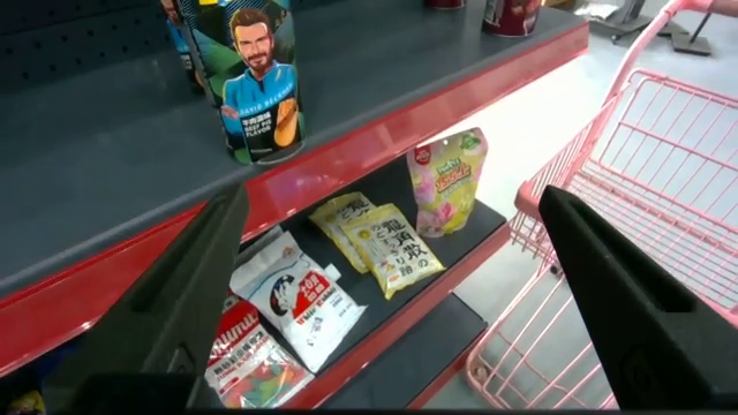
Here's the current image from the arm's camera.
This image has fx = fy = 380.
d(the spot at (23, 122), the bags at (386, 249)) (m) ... 0.532
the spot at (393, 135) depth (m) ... 0.359
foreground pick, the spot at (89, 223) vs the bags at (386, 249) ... spot at (89, 223)
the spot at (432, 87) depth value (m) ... 0.379
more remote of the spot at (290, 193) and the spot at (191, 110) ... spot at (191, 110)
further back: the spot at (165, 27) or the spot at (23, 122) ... spot at (165, 27)
